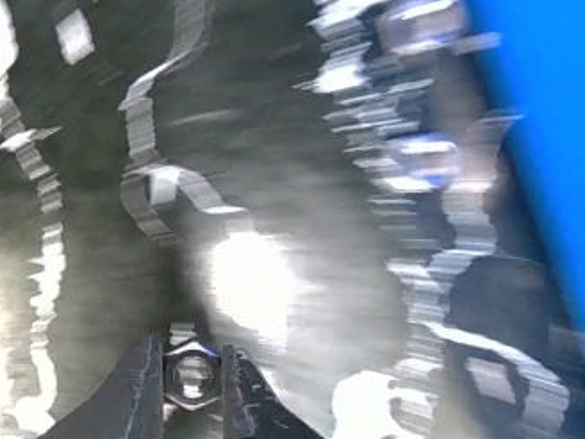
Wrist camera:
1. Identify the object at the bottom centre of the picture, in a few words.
A metal hex nut
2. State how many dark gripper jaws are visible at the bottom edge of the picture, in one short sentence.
There are two dark gripper jaws.
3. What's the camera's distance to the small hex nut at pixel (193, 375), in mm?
It's about 171 mm away.
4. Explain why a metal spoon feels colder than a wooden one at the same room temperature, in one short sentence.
Metal conducts heat away from your hand faster than wood does.
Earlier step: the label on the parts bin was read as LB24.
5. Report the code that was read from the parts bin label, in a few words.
Bin label LB24
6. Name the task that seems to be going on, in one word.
Grasping
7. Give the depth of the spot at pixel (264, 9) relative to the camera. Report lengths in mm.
About 178 mm from the camera.
